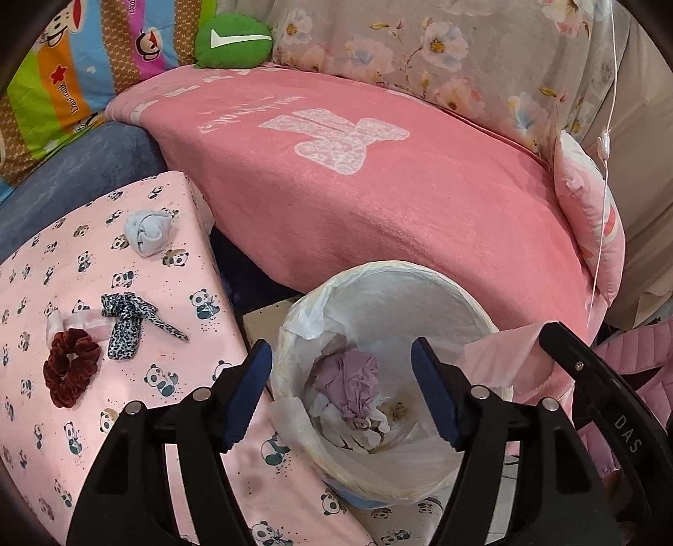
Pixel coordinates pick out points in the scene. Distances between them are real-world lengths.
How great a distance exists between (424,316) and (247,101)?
0.58 m

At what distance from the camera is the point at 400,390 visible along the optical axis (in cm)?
40.8

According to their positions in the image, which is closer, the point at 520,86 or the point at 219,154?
the point at 219,154

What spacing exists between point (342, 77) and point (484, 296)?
0.94 m

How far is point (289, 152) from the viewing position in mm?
340

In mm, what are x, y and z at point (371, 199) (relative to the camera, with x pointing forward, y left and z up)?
(312, -36, 95)

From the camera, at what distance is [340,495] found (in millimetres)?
163

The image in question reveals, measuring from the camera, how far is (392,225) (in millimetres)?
304

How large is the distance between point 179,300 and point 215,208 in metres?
0.30

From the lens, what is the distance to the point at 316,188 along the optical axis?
0.32m

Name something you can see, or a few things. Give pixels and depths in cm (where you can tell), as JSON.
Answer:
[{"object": "balled pale blue sock", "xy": [147, 231], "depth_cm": 21.9}, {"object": "leopard-print bow", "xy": [130, 321], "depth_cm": 18.5}, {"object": "dark red scrunchie", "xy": [70, 373]}, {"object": "pink blanket", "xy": [378, 209], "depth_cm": 30.7}, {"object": "crumpled purple cloth", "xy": [351, 380], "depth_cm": 35.8}, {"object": "green cushion", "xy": [234, 40]}]

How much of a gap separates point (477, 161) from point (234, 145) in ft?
1.58

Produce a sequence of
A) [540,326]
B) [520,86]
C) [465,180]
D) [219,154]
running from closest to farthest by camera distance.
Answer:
[540,326] < [219,154] < [465,180] < [520,86]

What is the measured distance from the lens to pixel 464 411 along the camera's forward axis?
68 mm

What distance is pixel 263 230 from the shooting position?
419 mm

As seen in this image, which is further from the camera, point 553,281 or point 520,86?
point 520,86

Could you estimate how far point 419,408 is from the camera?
38.0 cm

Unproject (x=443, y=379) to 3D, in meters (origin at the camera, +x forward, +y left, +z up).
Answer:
(0.082, -0.036, -0.037)
